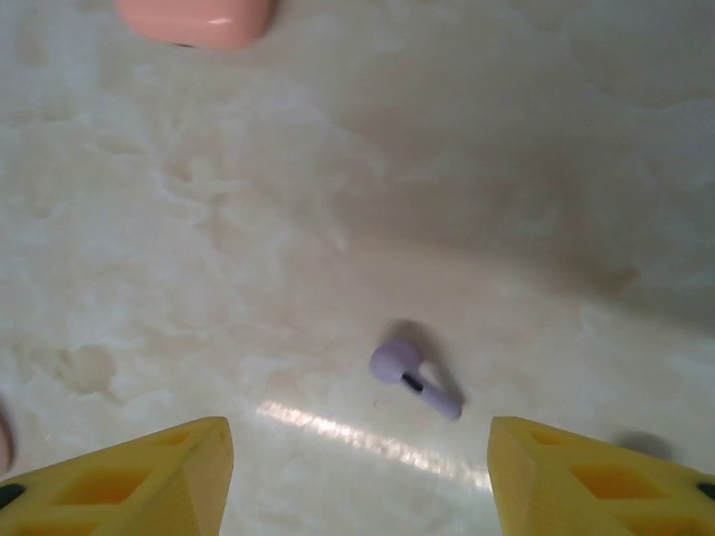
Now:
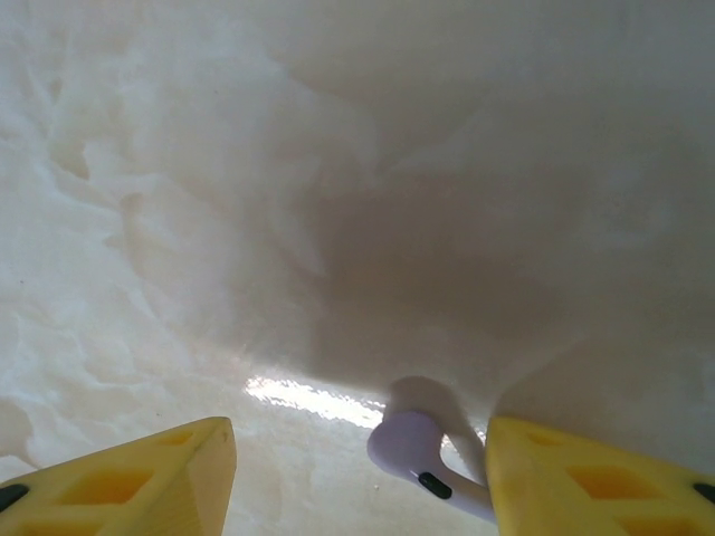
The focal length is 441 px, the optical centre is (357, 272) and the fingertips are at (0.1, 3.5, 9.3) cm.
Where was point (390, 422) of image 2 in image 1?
[385, 346]
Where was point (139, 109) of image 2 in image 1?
[232, 138]
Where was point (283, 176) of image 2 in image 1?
[324, 183]
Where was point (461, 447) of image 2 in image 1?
[435, 369]
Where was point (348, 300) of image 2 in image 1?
[361, 267]
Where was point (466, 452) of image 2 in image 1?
[437, 373]
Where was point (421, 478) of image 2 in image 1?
[402, 379]
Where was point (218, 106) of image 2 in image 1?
[284, 138]
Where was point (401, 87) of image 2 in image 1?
[401, 130]
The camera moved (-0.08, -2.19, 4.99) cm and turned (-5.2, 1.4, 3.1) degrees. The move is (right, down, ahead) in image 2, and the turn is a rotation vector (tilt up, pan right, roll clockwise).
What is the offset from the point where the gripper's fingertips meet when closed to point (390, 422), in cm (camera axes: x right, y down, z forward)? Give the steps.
In image 1: (385, 346)
Lens distortion: small
Without the rotation = (385, 346) rotated by (5.2, -1.4, -3.1) degrees = (377, 304)
Disparity in y = 304 - 422 = -118 px
Pixels from centre = 304 - 272 = 32 px
Depth = (focal length * move down - pixels from centre * move ahead) / disparity = (441 * (-2.19) - 32 * 4.99) / (-118) = (-965.79 - 159.68) / (-118) = -1125.47 / (-118) = 9.5 cm
Right of the camera = (x - centre x) * depth / focal length = (390 - 357) * 9.5 / 441 = 0.7 cm
Down from the camera = (y - centre y) * depth / focal length = (422 - 272) * 9.5 / 441 = 3.2 cm
Offset = (right, down, depth) - fingertips = (0.7, 3.2, 9.5) - (0.1, 3.5, 9.3) = (0.6, -0.3, 0.2) cm
If I closed now, would that point be between the fingertips? yes
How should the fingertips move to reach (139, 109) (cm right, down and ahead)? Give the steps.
In image 1: (232, 138)
Lens distortion: small
Without the rotation = (232, 138) rotated by (5.2, -1.4, -3.1) degrees = (208, 99)
Disparity in x = 208 - 139 = 69 px
Pixels from centre = 208 - 357 = -149 px
Depth = (focal length * move right - pixels from centre * move ahead) / disparity = (441 * (-0.08) - (-149) * 4.99) / 69 = (-35.28 - (-743.51)) / 69 = 708.23 / 69 = 10.3 cm
Right of the camera = (x - centre x) * depth / focal length = (139 - 357) * 10.3 / 441 = -5.1 cm
Down from the camera = (y - centre y) * depth / focal length = (109 - 272) * 10.3 / 441 = -3.8 cm
Offset = (right, down, depth) - fingertips = (-5.1, -3.8, 10.3) - (0.1, 3.5, 9.3) = (-5.2, -7.3, 1.0) cm
If I closed now, would that point be between the fingertips? no
